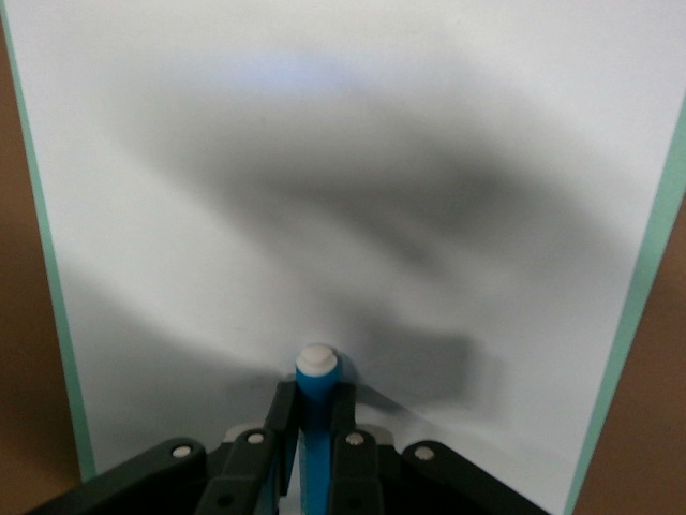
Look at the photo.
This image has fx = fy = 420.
Depth reading at the spot at (464, 252)? Round it.
I'd say 14 cm.

How far into the scene is the spot at (383, 388), counting from the camera? Round it.
It's roughly 16 cm from the lens.

Along the viewing direction, how far away is the blue marker? Round it.
15 cm.

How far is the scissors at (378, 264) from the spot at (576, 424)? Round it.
I don't see the scissors anywhere in the frame.

